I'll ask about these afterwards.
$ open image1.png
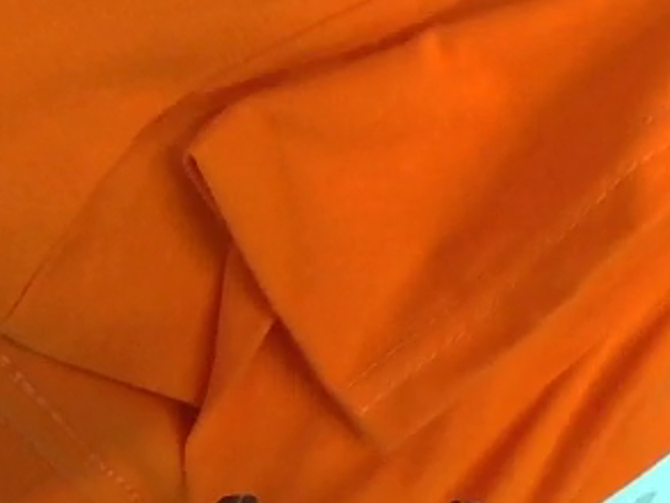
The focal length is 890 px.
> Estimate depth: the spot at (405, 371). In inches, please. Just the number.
7.6
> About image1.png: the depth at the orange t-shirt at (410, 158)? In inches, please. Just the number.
7.6
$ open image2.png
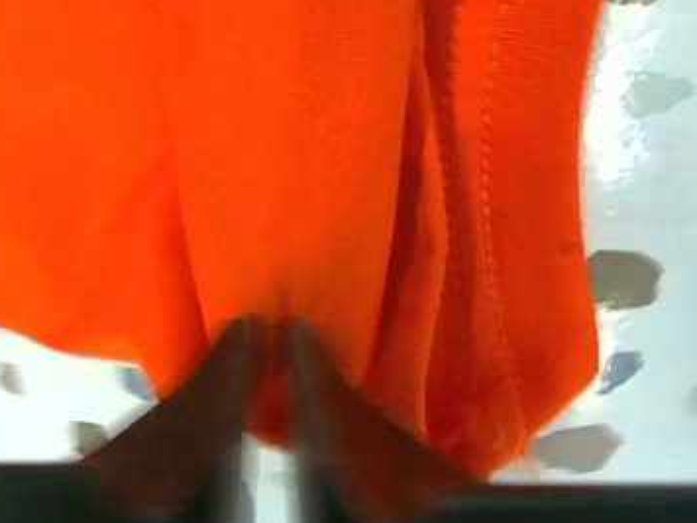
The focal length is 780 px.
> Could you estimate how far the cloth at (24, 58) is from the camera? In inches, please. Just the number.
6.6
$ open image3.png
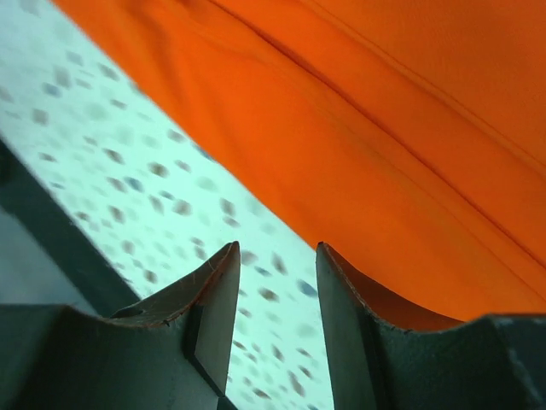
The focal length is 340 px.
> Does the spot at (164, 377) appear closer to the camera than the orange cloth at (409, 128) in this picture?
yes
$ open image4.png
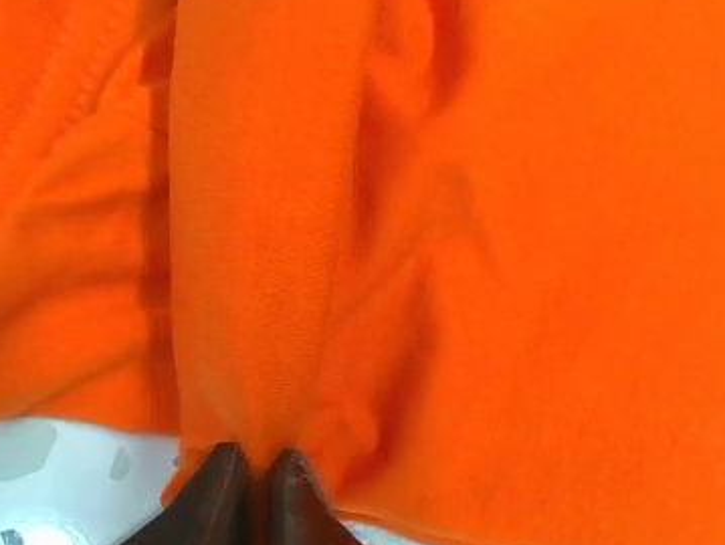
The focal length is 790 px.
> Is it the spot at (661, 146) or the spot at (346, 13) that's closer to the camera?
spot at (346, 13)
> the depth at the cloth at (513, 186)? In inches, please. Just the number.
7.3
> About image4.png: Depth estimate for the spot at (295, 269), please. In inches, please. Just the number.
5.7
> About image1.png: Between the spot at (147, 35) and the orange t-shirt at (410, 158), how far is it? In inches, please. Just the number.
2.3
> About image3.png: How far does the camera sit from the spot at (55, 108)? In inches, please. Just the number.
12.9
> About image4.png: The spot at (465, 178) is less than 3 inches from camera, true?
no
